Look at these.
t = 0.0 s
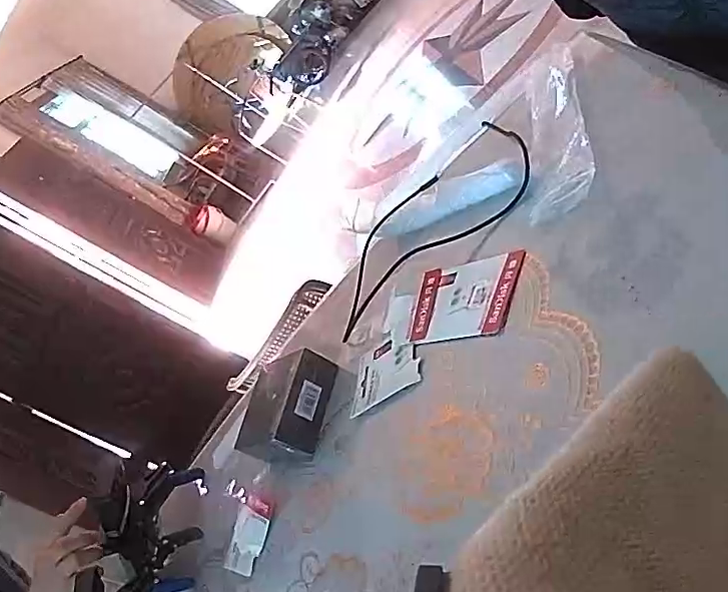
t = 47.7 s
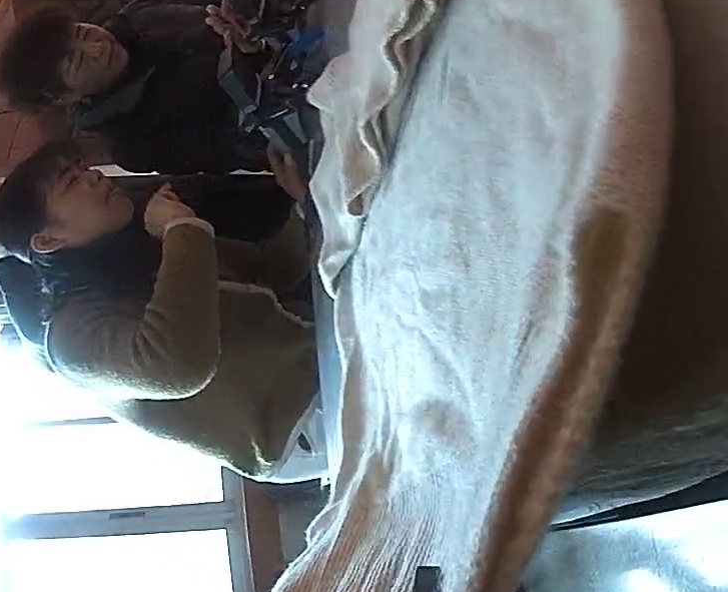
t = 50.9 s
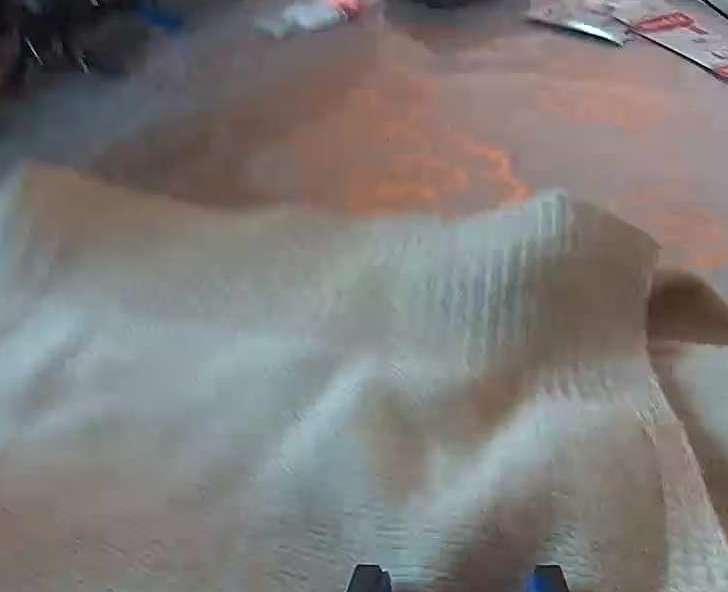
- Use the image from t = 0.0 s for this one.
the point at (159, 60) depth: 6.19 metres.
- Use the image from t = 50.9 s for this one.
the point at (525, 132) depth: 0.34 metres.
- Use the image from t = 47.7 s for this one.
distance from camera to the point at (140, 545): 2.34 metres.
